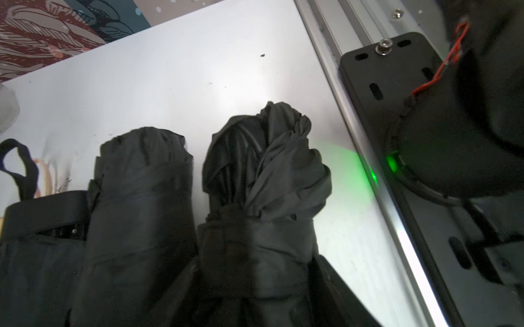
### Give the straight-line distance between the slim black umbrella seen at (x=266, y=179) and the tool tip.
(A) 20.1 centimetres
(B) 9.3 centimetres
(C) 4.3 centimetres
(C)

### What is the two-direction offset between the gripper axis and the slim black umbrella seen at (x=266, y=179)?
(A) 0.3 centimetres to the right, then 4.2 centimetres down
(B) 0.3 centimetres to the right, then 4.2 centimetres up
(B)

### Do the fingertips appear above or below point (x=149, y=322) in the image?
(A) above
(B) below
(A)

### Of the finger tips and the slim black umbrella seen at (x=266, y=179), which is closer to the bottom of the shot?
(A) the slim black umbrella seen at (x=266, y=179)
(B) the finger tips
(B)

